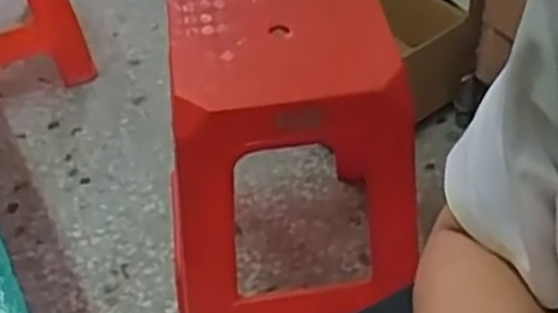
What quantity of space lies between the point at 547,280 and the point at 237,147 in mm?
572

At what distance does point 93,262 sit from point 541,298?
1.08 meters

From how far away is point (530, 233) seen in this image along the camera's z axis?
1.119 ft

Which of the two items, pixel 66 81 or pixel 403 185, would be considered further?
pixel 66 81

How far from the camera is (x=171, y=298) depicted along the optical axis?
1.29 m

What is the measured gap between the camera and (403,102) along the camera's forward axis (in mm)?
933

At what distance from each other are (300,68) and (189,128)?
14.8 cm

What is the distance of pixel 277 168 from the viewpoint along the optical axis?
146.1 centimetres

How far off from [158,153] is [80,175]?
15.0cm

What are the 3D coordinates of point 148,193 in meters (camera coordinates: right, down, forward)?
(-0.236, 0.067, 1.439)

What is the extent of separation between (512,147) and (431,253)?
11.4 cm

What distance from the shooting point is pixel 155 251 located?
1.35m

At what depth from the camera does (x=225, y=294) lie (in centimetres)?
105.1

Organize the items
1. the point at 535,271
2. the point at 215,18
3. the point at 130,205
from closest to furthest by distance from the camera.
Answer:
the point at 535,271 < the point at 215,18 < the point at 130,205

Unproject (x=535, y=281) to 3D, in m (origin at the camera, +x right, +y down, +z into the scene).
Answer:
(0.118, 0.058, 0.364)

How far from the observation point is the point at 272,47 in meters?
0.96

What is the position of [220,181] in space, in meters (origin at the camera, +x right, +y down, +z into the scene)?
(-0.068, 0.029, 0.935)

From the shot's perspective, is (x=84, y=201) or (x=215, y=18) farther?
(x=84, y=201)

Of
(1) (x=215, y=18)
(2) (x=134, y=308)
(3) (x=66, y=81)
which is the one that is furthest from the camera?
(3) (x=66, y=81)

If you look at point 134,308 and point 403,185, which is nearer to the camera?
point 403,185

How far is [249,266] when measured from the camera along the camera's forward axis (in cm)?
131.7

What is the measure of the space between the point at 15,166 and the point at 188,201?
67.1 cm

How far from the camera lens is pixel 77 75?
5.796 ft
